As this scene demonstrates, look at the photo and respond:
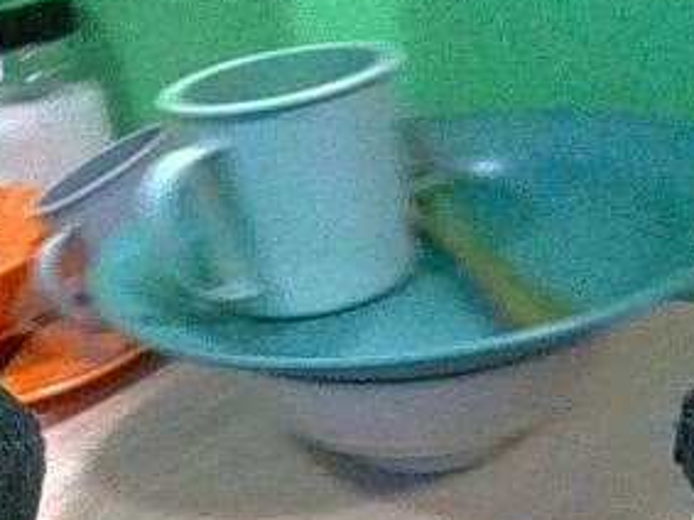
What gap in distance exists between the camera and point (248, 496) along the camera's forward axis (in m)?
0.336

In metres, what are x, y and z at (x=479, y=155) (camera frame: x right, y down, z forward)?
(0.053, -0.041, 0.405)

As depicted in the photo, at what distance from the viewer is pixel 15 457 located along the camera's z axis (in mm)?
91

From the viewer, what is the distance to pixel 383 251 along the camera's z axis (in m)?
0.316

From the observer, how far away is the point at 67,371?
0.432m

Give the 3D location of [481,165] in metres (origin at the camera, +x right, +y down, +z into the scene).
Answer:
(0.053, -0.037, 0.402)

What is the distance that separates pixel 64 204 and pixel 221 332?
135mm

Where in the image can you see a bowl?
(410, 413)

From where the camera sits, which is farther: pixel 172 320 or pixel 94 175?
pixel 94 175

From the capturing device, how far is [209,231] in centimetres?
30.3

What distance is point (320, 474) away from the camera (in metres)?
0.343

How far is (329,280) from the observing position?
310mm

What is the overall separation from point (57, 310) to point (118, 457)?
0.266ft

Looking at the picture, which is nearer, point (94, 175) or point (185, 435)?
point (185, 435)

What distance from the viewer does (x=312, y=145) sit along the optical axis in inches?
11.54

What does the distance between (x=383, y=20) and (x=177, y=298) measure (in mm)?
209

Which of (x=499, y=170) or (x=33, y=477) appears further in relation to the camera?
(x=499, y=170)

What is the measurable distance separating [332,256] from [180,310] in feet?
0.186
